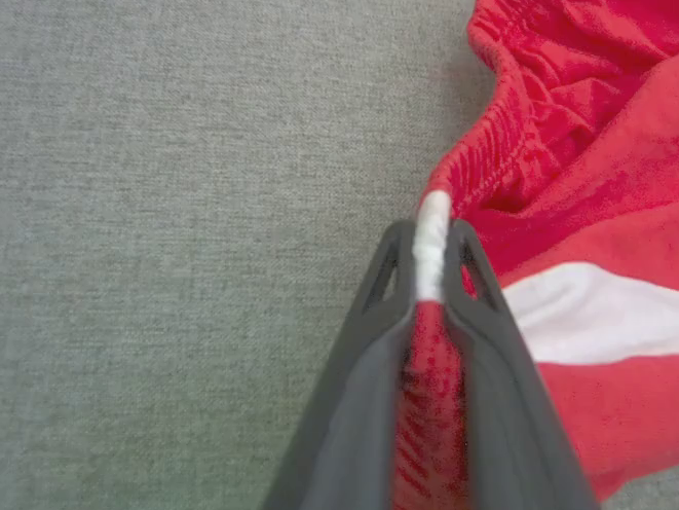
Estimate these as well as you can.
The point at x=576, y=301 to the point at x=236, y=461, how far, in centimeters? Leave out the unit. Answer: 9.6
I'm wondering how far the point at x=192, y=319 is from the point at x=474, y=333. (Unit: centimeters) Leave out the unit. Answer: 8.3
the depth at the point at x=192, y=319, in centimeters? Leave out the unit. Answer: 13.9
